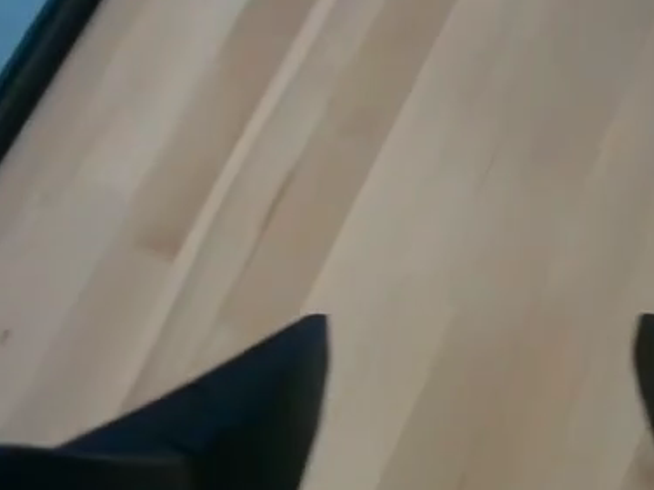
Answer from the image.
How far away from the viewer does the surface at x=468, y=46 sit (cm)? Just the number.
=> 39.9
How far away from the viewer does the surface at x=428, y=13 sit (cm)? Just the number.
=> 40.8
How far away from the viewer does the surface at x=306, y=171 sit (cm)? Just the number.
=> 39.7
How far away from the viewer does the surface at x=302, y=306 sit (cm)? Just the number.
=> 38.1
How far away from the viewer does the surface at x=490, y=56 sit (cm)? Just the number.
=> 39.6
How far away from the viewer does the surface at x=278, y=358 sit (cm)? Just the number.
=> 8.6
